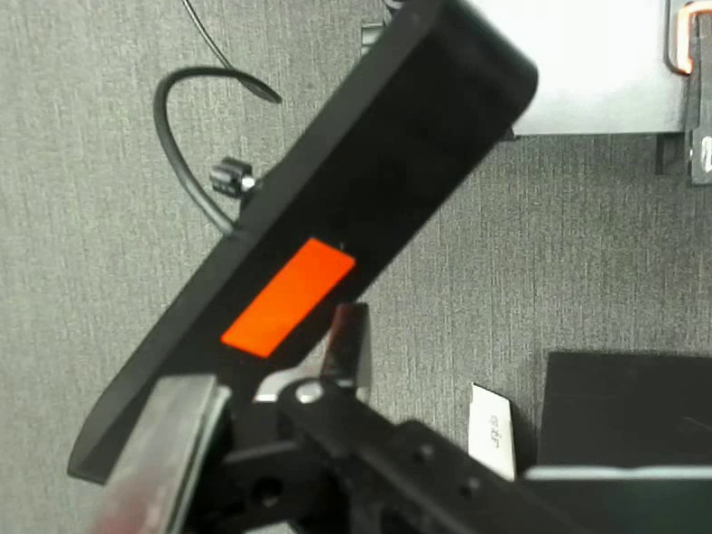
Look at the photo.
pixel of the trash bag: Not in frame
orange sticker in frame: YES
depth of the point at (361,338): 14 centimeters
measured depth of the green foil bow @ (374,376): Not in the image
